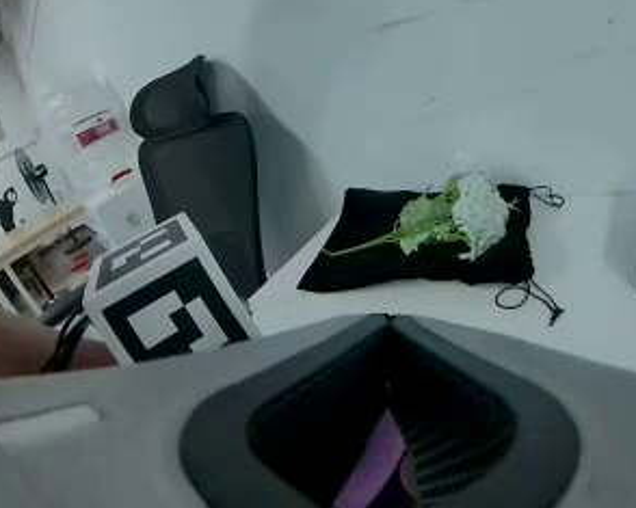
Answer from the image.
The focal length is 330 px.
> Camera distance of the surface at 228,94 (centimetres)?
73.4 cm
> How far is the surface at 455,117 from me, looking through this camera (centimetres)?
43.3 cm
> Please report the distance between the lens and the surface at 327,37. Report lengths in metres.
0.478 m
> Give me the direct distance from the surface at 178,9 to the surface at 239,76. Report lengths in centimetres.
27.6 cm
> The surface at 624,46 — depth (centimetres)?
22.7 cm
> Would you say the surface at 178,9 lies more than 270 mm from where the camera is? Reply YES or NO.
YES
